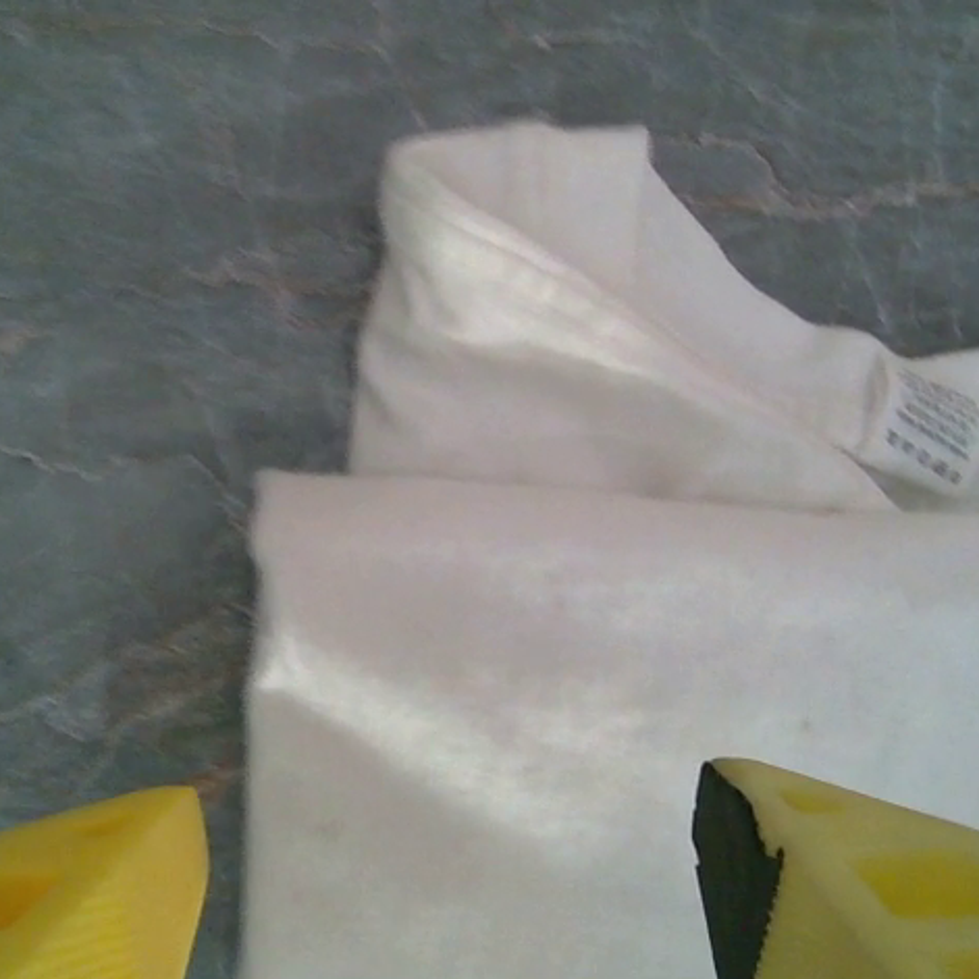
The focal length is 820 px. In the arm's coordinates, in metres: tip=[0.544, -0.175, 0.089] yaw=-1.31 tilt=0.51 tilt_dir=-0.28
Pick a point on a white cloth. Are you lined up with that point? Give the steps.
White cloth: at (504, 670)
Where the gripper would land: (370, 696)
Gap right in the image ≈ 0.023 m
Gap up in the image ≈ 0.004 m
Image right, in the arm's axes = (cos(yaw), sin(yaw)) = (cos(-1.31), sin(-1.31)) = (0.258, -0.966)
Image up, in the arm's axes = (-sin(yaw), cos(yaw)) = (0.966, 0.258)
Move = gap right · image right + gap up · image up = 0.023 · (0.258, -0.966) + 0.004 · (0.966, 0.258) = (0.010, -0.021) m
Target = tip + move = (0.544, -0.175) + (0.010, -0.021) = (0.554, -0.196) m
Distance to move = √(0.010² + (-0.021)²) = 0.023 m
Lined up (within 0.02 m)? 0.023 ≥ 0.02, so no
